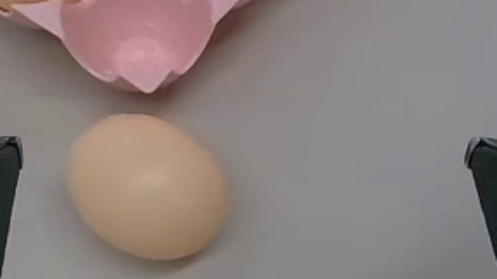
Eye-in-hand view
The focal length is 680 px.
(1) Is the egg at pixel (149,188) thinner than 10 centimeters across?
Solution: Yes.
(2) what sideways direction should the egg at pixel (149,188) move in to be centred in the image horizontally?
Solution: Right.
